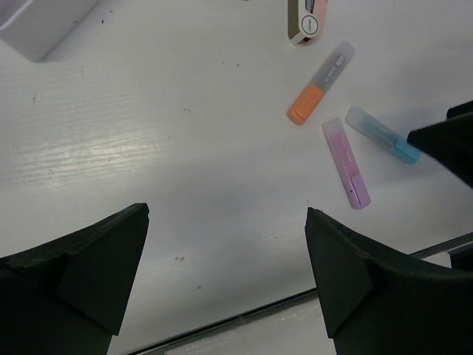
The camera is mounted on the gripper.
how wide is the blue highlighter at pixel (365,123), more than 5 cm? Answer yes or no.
no
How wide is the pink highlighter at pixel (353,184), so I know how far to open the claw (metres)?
about 0.023 m
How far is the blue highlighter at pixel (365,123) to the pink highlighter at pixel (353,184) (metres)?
about 0.077 m
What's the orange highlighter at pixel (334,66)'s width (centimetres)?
about 2.3 cm
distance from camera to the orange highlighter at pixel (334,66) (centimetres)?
about 34.0 cm
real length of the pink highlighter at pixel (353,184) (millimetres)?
about 117 mm
